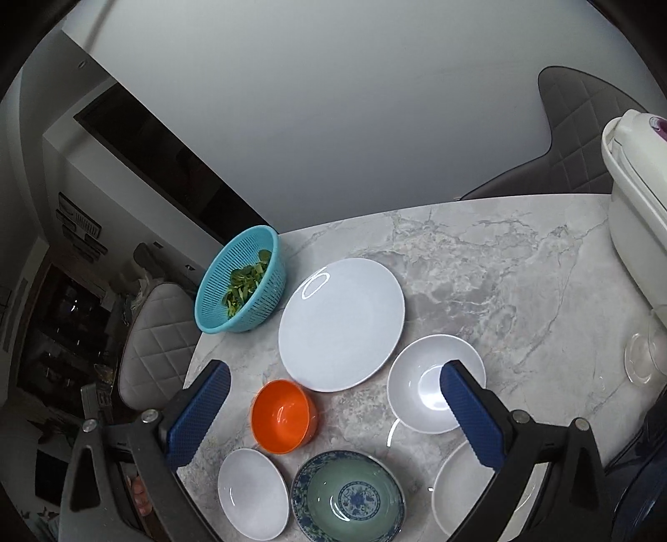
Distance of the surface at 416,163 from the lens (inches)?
That's 30.5in.
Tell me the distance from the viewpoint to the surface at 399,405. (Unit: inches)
Around 11.1in.
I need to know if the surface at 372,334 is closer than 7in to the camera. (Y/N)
N.
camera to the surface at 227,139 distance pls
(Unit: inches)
31.1in.
